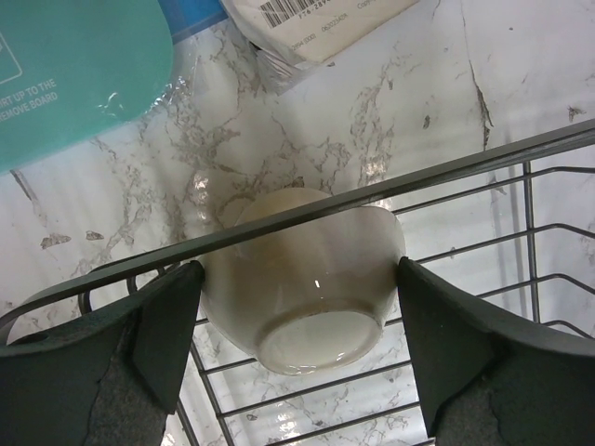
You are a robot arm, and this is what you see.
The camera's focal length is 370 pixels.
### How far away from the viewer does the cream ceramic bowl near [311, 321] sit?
The distance between the lens and the cream ceramic bowl near [311, 321] is 13cm.

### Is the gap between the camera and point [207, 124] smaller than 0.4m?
yep

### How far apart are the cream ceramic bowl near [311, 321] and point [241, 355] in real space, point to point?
The cream ceramic bowl near [311, 321] and point [241, 355] are 11cm apart.

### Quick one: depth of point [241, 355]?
The estimated depth of point [241, 355] from the camera is 22cm.

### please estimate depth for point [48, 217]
From where the picture was taken, point [48, 217] is about 19cm away.

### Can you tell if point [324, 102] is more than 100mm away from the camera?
yep

